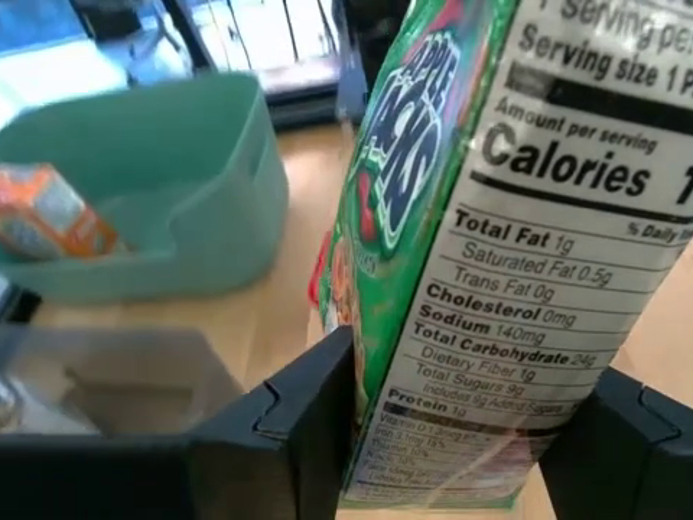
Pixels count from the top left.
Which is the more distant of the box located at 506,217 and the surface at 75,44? the surface at 75,44
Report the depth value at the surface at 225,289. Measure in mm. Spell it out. four hundred twenty-two millimetres
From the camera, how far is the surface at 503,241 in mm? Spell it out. fifty-nine millimetres
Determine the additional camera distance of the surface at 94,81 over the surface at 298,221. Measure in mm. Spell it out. two thousand four hundred fifty-nine millimetres
